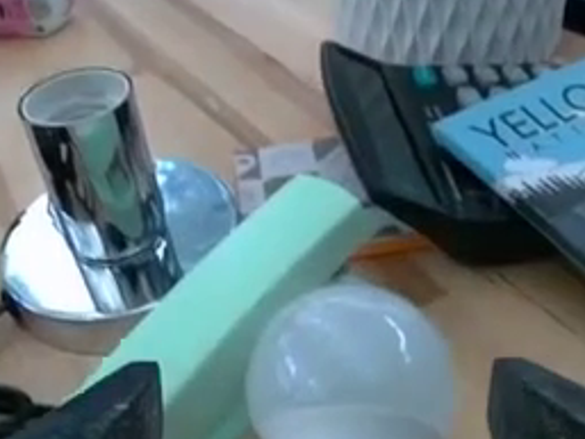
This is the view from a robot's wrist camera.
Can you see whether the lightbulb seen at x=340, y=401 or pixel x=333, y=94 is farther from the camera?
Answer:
Pixel x=333, y=94.
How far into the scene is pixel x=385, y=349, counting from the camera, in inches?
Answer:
About 7.3 inches.
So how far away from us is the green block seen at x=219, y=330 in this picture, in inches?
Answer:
About 8.1 inches.
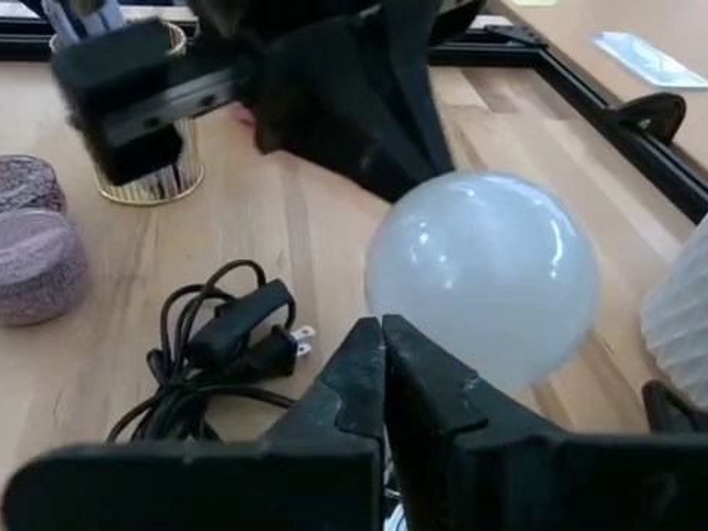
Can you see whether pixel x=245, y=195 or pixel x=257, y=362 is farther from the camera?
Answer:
Pixel x=245, y=195.
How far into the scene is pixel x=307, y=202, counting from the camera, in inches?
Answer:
About 13.8 inches.
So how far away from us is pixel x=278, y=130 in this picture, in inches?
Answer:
About 6.9 inches.
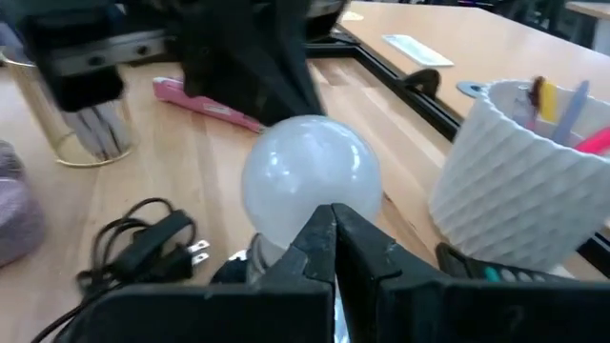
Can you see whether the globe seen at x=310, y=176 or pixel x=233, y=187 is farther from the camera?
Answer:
Pixel x=233, y=187.
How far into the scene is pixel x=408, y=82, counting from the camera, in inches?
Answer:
About 18.9 inches.
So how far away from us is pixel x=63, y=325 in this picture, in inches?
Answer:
About 7.4 inches.
